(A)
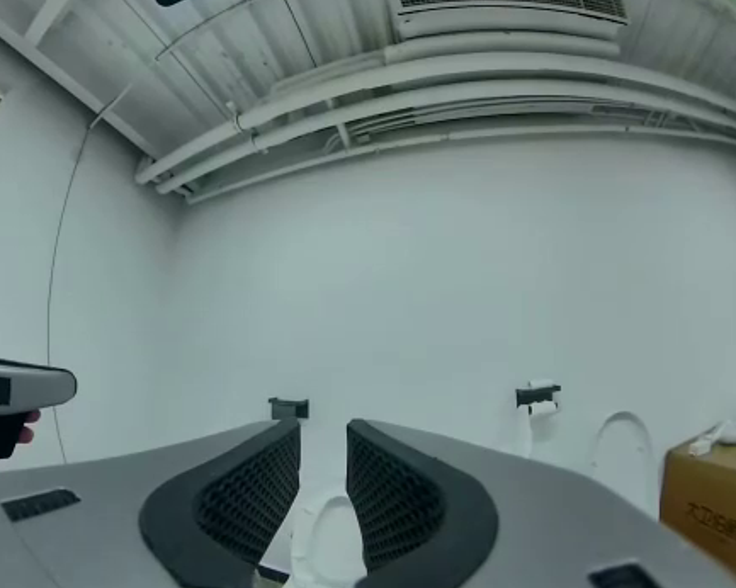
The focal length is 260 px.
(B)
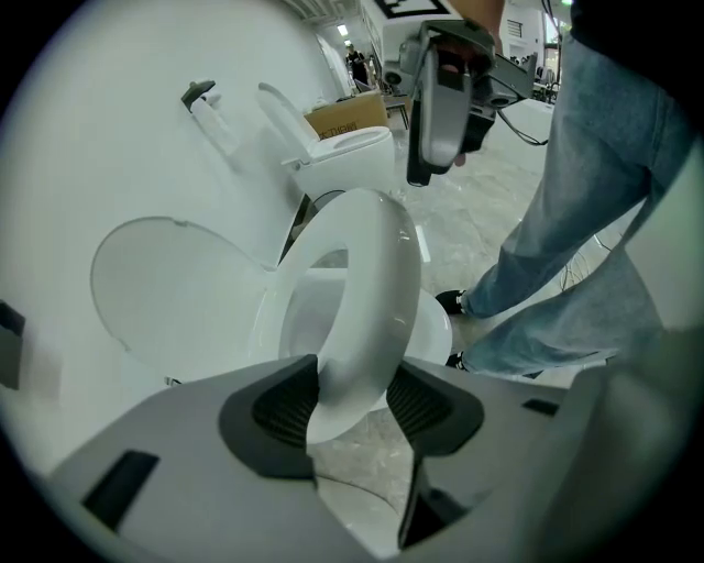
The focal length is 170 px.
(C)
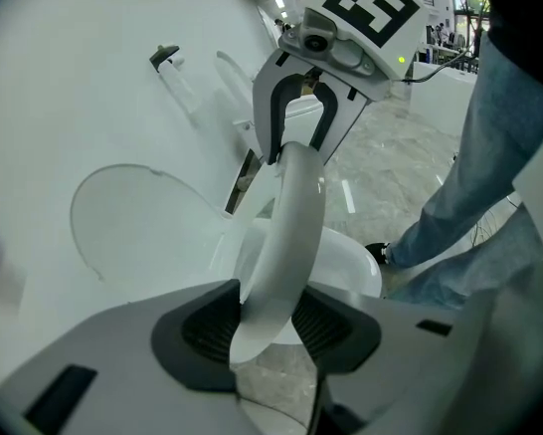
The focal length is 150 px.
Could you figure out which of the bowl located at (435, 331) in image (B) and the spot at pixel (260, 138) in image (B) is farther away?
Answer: the spot at pixel (260, 138) in image (B)
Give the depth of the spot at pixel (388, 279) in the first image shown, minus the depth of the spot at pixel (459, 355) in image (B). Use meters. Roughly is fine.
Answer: 0.8 metres
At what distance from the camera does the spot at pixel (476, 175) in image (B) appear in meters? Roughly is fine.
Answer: 1.0 metres
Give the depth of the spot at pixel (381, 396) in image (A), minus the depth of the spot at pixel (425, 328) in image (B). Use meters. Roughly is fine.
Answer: 0.8 metres
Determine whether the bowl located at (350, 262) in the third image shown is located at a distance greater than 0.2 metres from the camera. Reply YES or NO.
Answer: YES
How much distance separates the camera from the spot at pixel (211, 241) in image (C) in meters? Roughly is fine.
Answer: 0.5 metres
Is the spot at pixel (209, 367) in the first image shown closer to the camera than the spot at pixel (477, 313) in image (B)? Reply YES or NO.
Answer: NO
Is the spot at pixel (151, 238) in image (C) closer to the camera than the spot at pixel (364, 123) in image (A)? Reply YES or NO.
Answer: YES
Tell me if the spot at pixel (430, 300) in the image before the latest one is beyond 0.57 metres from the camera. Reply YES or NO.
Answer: NO
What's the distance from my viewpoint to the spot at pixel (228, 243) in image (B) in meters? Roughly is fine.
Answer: 0.4 metres
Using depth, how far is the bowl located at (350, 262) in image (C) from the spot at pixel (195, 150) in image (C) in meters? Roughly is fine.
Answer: 0.9 metres
